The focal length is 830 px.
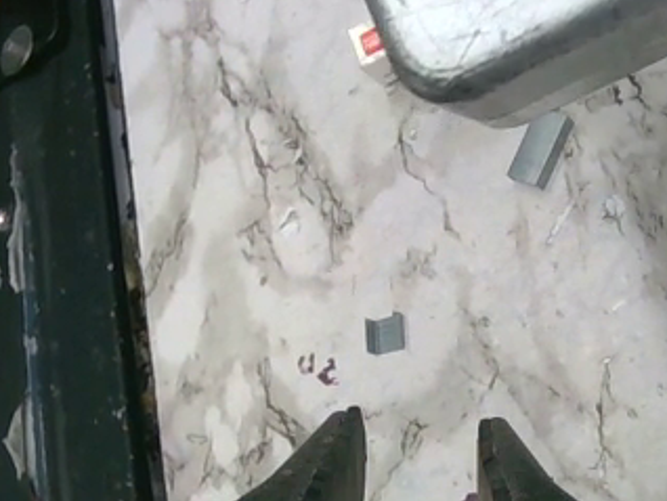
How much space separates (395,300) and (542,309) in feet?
0.193

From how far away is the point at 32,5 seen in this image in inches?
19.96

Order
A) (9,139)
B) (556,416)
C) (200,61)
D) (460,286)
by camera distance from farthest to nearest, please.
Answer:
(9,139)
(200,61)
(460,286)
(556,416)

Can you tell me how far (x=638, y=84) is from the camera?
260 mm

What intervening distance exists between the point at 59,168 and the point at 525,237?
0.914 ft

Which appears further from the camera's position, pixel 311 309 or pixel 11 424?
pixel 11 424

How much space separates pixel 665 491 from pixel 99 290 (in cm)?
28.5

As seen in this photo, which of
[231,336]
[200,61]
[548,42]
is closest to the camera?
[548,42]

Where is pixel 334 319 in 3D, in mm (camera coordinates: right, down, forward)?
(1, 27, 314)

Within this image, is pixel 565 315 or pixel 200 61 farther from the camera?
pixel 200 61

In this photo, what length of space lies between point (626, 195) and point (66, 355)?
0.925 ft

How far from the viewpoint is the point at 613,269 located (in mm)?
248

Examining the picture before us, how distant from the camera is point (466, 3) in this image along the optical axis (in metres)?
0.079

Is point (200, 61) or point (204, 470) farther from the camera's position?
point (200, 61)

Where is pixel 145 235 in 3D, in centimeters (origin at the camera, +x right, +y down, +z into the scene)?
(-8.6, -0.6, 40.2)

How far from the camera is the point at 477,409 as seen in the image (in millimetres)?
265

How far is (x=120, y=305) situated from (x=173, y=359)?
50mm

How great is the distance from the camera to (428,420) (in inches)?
10.86

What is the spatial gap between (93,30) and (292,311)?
229 millimetres

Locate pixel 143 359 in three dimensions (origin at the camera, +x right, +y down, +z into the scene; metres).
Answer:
(-0.084, 0.050, 0.383)

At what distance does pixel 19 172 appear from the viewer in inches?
18.91

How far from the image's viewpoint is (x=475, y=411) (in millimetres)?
265

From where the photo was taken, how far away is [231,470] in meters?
0.327
